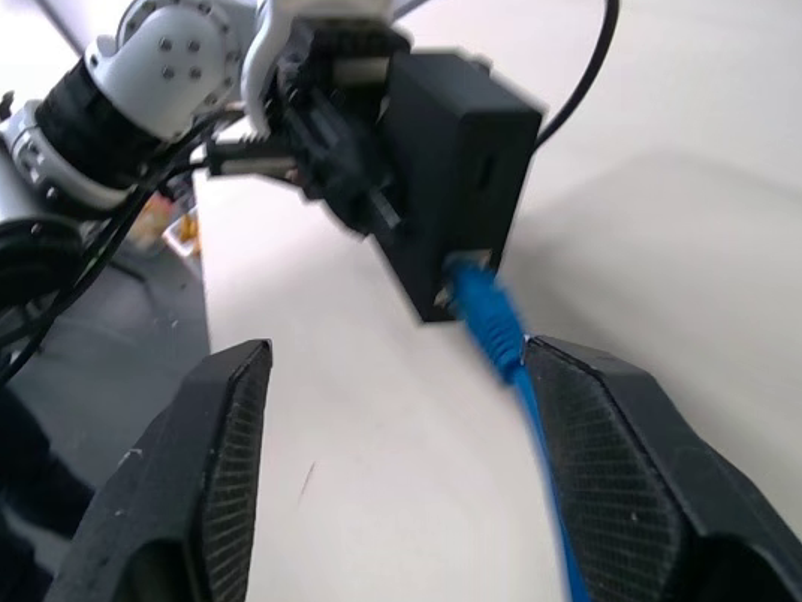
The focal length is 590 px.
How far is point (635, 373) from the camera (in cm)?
7.6
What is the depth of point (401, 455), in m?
0.249
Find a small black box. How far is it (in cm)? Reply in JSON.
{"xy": [460, 132], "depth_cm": 12.9}
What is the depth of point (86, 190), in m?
0.293
